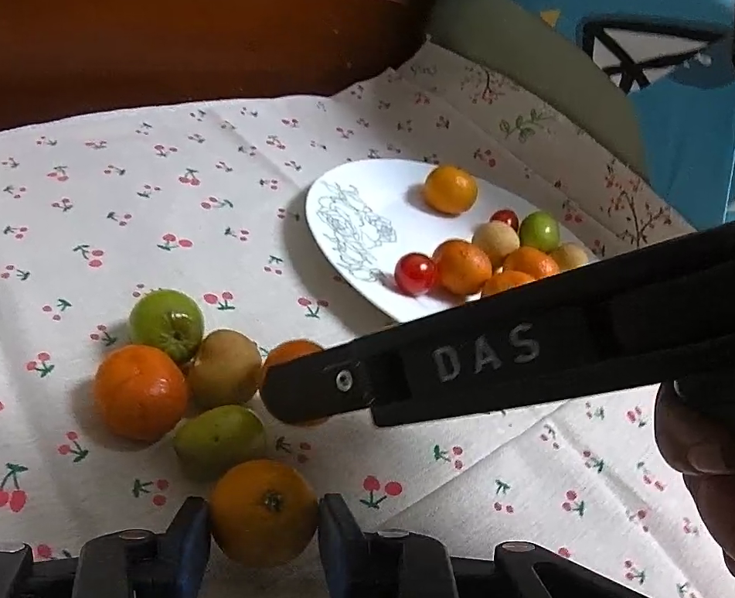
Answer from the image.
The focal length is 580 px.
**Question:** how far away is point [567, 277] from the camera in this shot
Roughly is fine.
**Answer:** about 9cm

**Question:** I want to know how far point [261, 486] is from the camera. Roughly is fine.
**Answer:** about 13cm

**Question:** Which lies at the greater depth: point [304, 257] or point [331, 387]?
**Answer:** point [304, 257]

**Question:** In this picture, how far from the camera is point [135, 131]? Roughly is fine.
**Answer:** about 35cm

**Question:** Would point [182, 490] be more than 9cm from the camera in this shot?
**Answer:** yes

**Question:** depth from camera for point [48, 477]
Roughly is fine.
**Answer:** about 16cm

